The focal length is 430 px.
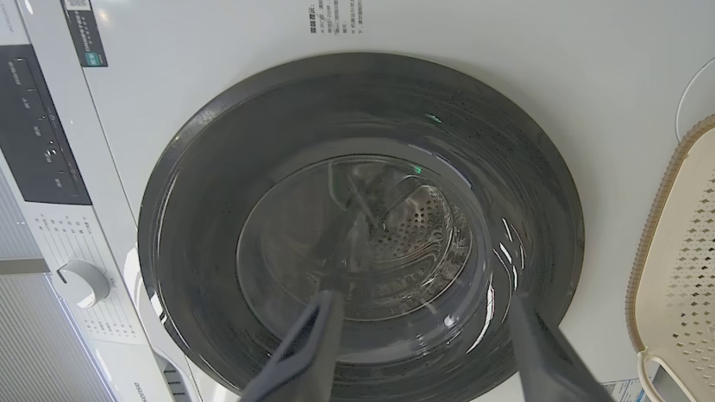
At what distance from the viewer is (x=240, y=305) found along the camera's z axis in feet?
1.618

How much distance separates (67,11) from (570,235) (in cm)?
49.0

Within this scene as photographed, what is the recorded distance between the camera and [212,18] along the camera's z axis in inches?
14.50

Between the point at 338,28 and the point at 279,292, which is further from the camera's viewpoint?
the point at 279,292

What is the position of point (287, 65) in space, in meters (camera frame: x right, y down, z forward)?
(-0.053, -0.104, 0.349)

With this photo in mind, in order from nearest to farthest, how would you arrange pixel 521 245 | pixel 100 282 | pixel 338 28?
1. pixel 338 28
2. pixel 521 245
3. pixel 100 282

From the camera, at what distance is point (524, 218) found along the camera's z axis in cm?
41.5

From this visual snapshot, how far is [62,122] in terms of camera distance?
42.2cm

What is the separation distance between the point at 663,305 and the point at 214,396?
0.565 m

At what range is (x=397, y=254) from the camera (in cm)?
51.8

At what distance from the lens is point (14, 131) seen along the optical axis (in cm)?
43.8

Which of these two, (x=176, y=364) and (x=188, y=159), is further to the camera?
(x=176, y=364)

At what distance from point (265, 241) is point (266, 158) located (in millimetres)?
121

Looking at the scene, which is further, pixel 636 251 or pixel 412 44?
pixel 636 251

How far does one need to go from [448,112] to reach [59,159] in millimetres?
371

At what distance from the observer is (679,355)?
418mm

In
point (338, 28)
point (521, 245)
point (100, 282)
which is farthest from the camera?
point (100, 282)

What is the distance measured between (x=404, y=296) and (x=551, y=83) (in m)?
0.305

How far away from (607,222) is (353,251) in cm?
29.7

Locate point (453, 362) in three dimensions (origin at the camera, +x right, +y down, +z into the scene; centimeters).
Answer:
(11.8, 20.3, 50.9)

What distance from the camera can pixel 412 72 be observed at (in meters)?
0.345

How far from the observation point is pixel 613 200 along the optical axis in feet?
1.443

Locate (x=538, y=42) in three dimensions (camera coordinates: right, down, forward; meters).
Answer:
(0.161, -0.142, 0.374)
